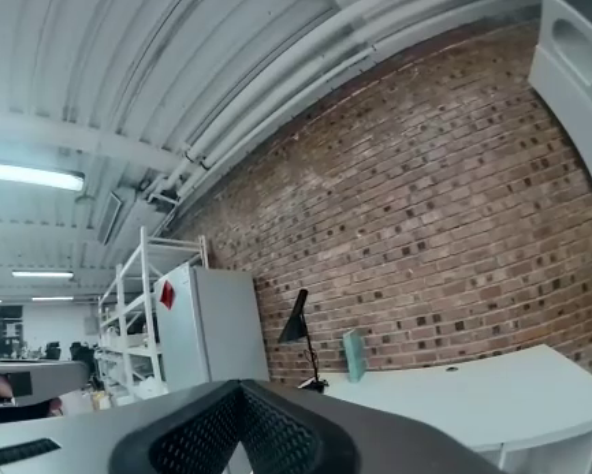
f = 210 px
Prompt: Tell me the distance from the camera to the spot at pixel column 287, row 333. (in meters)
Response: approximately 0.85 m

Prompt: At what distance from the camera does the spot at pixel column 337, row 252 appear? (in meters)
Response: approximately 1.22 m

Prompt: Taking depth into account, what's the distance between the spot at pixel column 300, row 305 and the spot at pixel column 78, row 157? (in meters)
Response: approximately 2.38 m

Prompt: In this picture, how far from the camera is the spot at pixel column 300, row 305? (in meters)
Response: approximately 0.98 m

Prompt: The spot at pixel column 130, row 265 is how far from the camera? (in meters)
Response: approximately 1.49 m

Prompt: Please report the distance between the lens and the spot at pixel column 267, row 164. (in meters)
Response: approximately 1.62 m

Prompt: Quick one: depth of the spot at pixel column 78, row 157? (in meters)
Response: approximately 1.29 m

